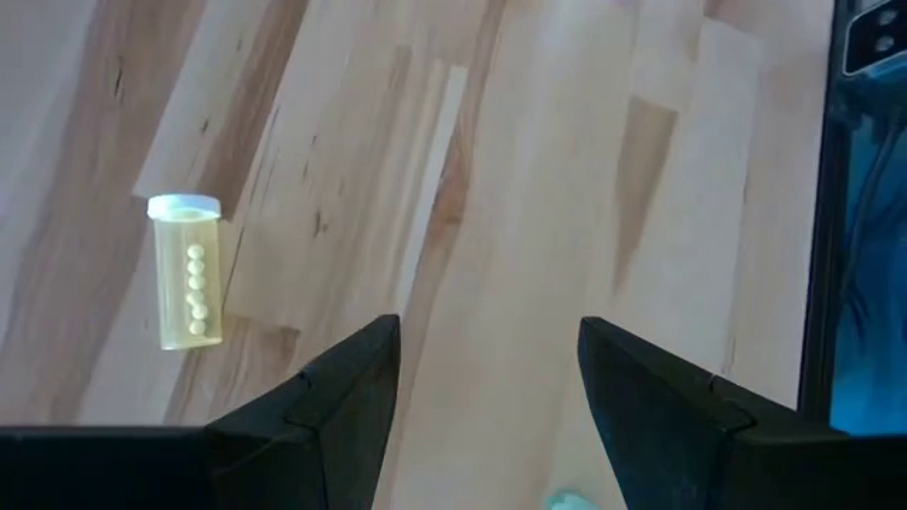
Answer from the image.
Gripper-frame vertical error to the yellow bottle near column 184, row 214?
up 7 millimetres

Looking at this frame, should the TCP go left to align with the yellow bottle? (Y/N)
Y

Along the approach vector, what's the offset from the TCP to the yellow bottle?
92 millimetres

